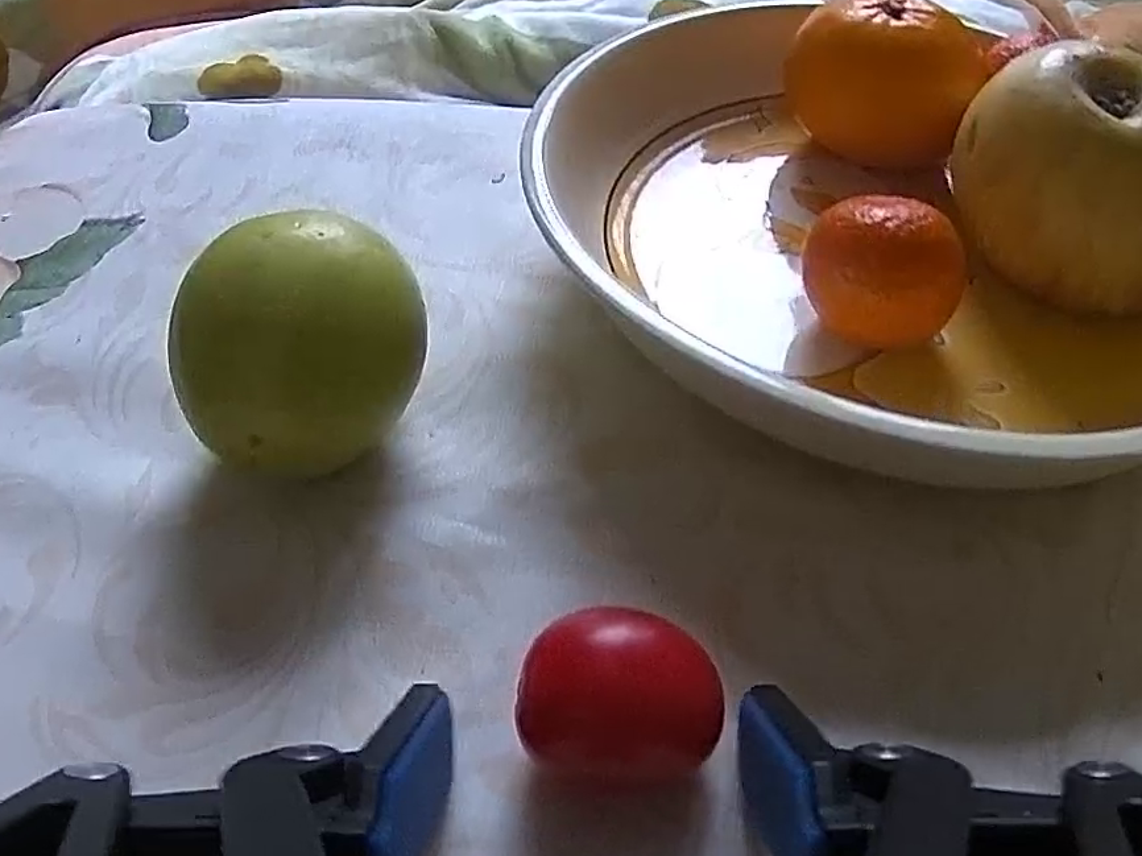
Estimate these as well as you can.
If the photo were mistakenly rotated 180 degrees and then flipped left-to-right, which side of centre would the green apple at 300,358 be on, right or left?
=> Left
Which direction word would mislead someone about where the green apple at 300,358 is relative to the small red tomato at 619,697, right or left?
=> Right
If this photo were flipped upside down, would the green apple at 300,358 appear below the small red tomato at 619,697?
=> Yes
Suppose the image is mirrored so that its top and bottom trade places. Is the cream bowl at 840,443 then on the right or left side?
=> Right
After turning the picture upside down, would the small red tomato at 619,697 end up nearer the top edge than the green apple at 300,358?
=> Yes
